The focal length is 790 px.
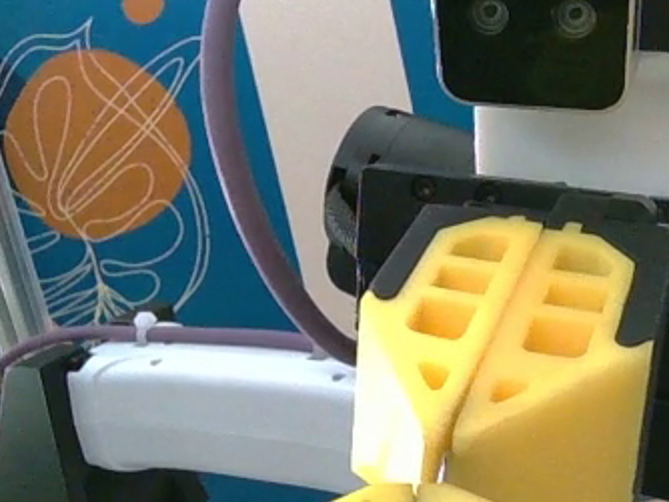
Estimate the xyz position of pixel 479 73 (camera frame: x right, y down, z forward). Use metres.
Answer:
(0.033, -0.041, 0.177)

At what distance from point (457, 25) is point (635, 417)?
0.10m

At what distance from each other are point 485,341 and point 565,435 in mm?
20

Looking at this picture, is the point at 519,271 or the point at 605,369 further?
the point at 519,271

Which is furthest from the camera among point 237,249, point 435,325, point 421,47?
point 237,249

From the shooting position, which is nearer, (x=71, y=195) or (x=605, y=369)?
(x=605, y=369)

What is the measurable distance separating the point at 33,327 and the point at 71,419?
374 millimetres

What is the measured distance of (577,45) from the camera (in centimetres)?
16.3

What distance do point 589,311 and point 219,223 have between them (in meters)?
0.58

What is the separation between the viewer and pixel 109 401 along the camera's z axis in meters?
0.36

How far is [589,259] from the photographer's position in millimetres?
148

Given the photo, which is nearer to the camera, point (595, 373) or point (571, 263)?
point (595, 373)

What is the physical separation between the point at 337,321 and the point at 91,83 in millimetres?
292

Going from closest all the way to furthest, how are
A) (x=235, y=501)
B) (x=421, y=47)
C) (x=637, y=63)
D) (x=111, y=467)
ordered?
(x=637, y=63) < (x=111, y=467) < (x=421, y=47) < (x=235, y=501)

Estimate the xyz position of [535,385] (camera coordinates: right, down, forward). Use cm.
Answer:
(3.0, 2.0, 11.5)

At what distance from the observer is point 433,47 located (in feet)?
2.10

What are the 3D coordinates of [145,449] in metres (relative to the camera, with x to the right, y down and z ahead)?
(-0.084, 0.089, 0.364)

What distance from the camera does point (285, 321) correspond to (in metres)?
0.70

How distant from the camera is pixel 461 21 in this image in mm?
173

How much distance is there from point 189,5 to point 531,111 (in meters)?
0.53

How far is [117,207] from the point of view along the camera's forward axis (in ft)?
2.31

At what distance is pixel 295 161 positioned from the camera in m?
0.68

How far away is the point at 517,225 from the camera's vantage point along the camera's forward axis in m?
0.16
